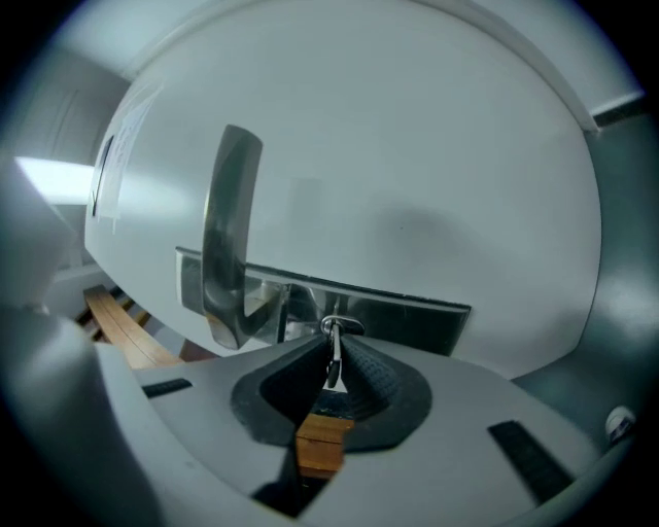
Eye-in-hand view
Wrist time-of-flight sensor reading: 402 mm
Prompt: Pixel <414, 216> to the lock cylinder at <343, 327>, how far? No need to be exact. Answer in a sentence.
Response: It comes to 11 centimetres.

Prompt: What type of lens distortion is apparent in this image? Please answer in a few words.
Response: Wide-angle fisheye distortion

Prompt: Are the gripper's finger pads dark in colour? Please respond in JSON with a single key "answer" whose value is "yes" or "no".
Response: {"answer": "yes"}

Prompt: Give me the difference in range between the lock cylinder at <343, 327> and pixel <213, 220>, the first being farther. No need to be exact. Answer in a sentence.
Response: Depth difference is 6 centimetres.

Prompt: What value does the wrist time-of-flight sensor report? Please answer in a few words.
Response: 402 mm

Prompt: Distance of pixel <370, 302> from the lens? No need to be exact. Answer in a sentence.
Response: It's roughly 12 centimetres from the lens.

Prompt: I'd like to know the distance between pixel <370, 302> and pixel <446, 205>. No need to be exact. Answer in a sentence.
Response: The distance is about 11 centimetres.

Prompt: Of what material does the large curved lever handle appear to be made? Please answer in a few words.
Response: Brushed metal

